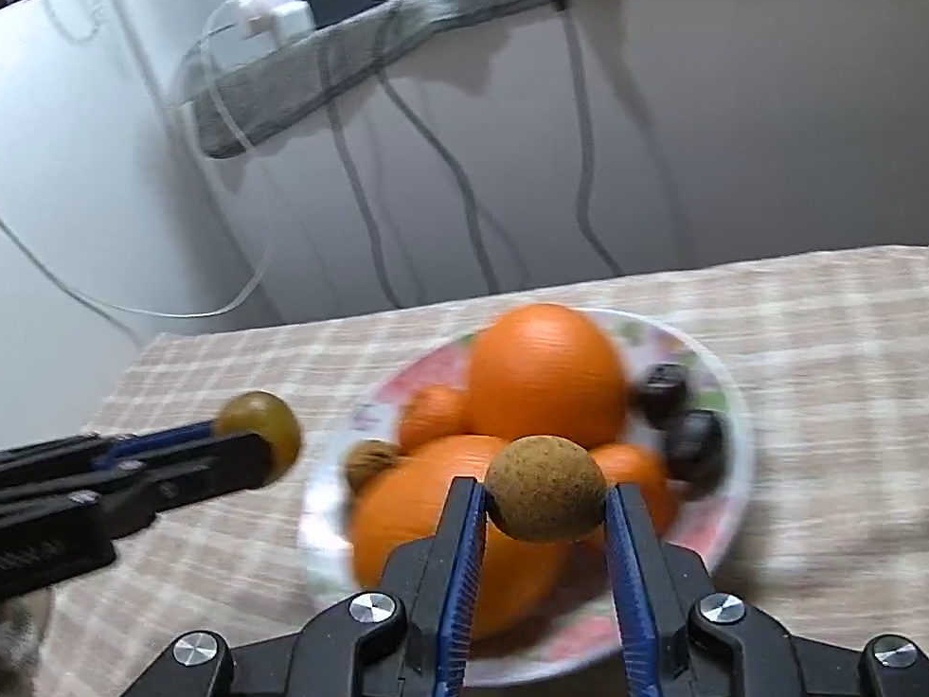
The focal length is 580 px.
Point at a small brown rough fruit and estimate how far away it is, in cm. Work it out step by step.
Location: (546, 489)
Endpoints: (545, 436), (545, 542)
Span in pixels = 542 - 436 = 106 px
Real span ~ 2.4 cm
Distance from the camera = focal length * real span / span in pixels = 580 * 2.4 / 106 = 13.1 cm
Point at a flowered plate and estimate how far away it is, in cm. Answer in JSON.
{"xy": [573, 630], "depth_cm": 16.5}
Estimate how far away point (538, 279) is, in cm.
58.6
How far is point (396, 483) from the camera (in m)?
0.168
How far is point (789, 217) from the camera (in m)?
0.481
